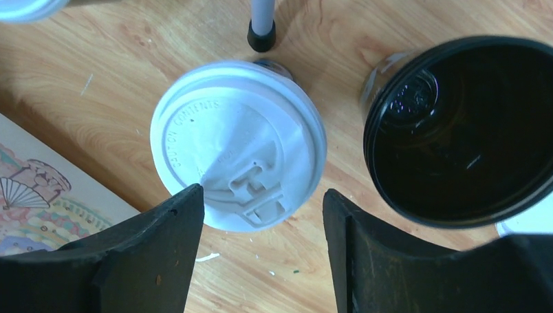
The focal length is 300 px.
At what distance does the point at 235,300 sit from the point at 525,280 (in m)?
0.34

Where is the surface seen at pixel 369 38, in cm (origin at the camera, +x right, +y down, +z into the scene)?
(6.6, -8.4, 20.9)

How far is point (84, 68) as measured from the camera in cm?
23.4

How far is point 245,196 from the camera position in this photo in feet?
0.49

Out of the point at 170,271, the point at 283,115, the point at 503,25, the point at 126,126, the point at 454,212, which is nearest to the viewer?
the point at 170,271

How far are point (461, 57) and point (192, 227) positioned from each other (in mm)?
171

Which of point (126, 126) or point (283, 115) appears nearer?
point (283, 115)

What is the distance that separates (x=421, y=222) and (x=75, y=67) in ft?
0.89

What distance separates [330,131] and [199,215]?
0.14 m

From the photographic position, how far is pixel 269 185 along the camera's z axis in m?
0.14

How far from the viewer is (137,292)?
0.256 feet

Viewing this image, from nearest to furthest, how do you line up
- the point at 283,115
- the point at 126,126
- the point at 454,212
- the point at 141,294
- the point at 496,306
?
the point at 496,306, the point at 141,294, the point at 283,115, the point at 454,212, the point at 126,126

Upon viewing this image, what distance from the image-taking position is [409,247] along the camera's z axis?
72mm

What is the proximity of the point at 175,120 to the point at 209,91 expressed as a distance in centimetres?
2.3

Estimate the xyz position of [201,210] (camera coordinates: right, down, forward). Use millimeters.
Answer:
(-36, 26, 142)

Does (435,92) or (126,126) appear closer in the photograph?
(435,92)

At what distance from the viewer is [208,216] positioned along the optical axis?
0.509 feet

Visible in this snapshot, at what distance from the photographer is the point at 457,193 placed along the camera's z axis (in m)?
0.16

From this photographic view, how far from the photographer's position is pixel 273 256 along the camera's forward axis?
29.9 centimetres

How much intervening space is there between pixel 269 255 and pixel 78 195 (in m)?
0.18

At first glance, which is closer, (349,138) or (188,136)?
(188,136)

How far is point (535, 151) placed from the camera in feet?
0.46

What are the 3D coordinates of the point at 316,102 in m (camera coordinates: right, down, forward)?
(0.031, -0.042, 0.231)
